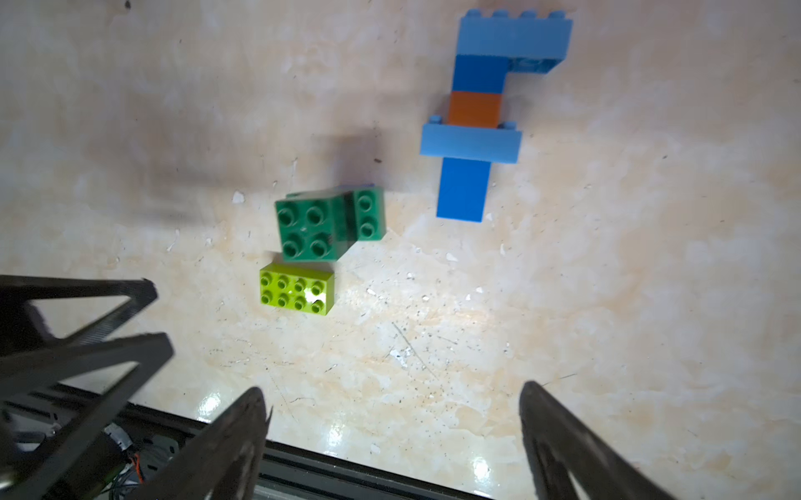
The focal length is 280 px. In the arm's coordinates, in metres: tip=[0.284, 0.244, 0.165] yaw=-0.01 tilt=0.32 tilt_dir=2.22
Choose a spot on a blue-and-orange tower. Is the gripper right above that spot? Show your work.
Blue-and-orange tower: at (472, 129)
Where the gripper would land: (428, 265)
Error right in the picture ~ 0.029 m
Error up in the picture ~ 0.097 m
Picture right, in the arm's axes = (cos(yaw), sin(yaw)) = (cos(-0.01), sin(-0.01)) = (1.000, -0.010)
Picture up, in the arm's axes = (-sin(yaw), cos(yaw)) = (0.010, 1.000)
Move = error right * picture right + error up * picture up = 0.029 * (1.000, -0.010) + 0.097 * (0.010, 1.000) = (0.030, 0.097) m
Goal = tip + move = (0.284, 0.244) + (0.030, 0.097) = (0.314, 0.341) m
Distance to move = sqrt(0.030**2 + 0.097**2) = 0.102 m
Lined up (within 0.02 m)? 0.102 >= 0.02, so no
